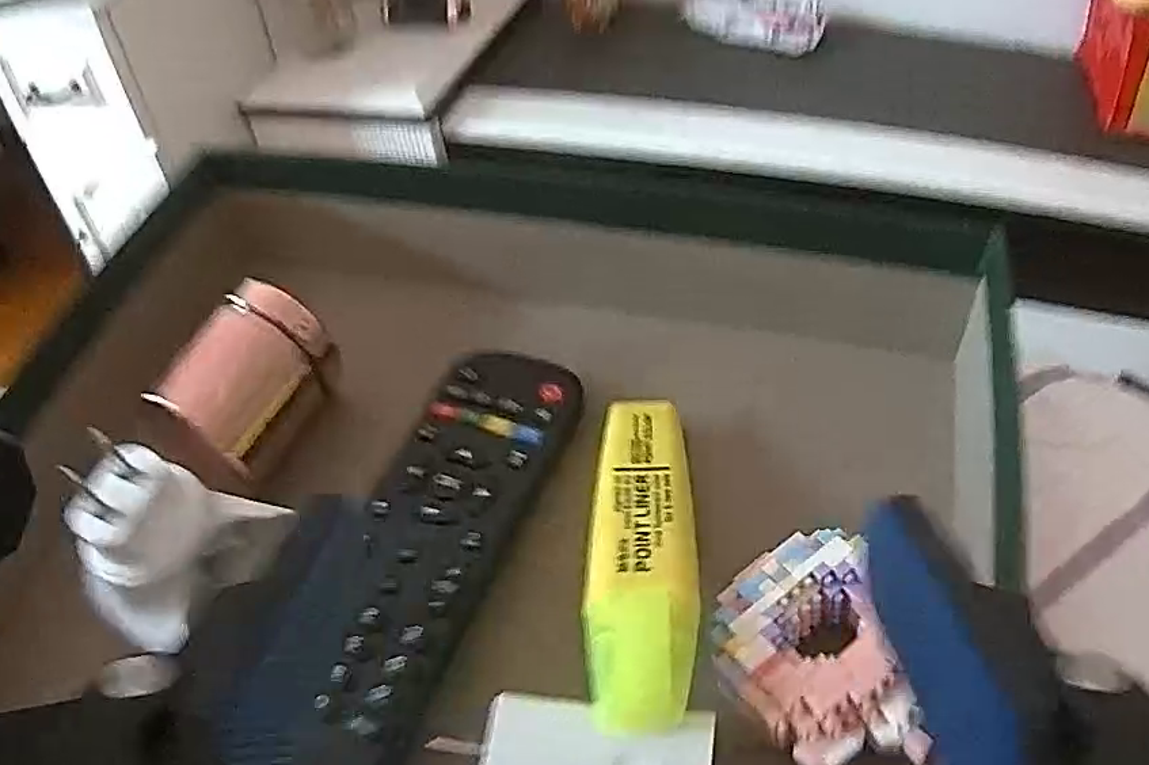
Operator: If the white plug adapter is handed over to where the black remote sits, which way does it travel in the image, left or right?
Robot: Right.
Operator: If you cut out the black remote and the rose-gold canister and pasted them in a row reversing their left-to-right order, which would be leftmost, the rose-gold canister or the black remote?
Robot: The black remote.
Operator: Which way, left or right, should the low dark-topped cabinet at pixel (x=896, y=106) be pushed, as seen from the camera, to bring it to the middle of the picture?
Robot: Left.
